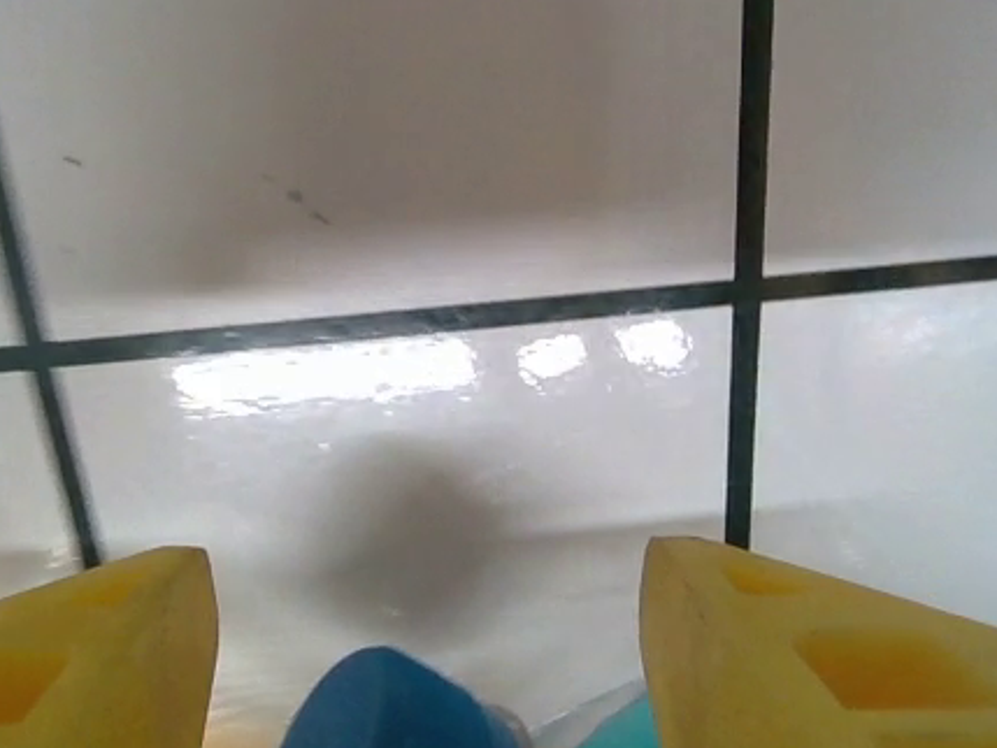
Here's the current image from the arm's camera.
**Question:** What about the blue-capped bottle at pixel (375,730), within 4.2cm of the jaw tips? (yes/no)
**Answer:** yes

